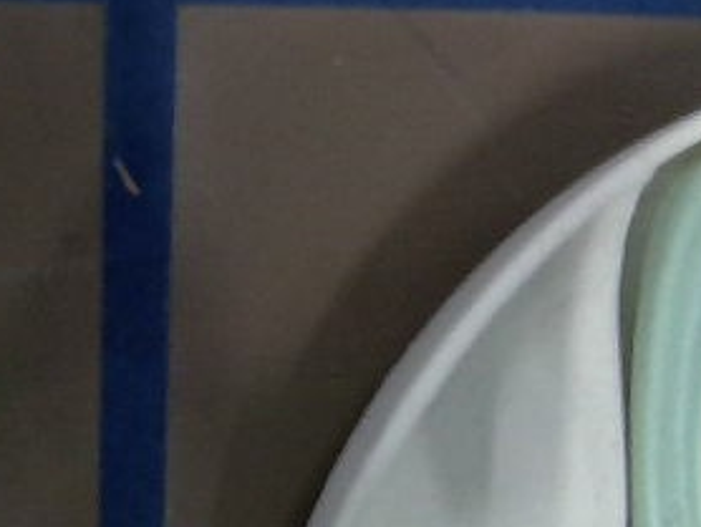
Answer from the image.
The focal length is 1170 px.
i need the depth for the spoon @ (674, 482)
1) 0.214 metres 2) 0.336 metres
1
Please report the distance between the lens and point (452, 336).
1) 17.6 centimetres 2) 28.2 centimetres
1
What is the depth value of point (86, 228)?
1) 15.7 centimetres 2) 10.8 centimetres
1
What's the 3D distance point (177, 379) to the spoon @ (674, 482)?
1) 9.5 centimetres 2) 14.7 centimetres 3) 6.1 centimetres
1
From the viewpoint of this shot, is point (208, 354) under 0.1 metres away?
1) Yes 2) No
2
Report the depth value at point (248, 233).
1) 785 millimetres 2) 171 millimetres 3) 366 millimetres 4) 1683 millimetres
2
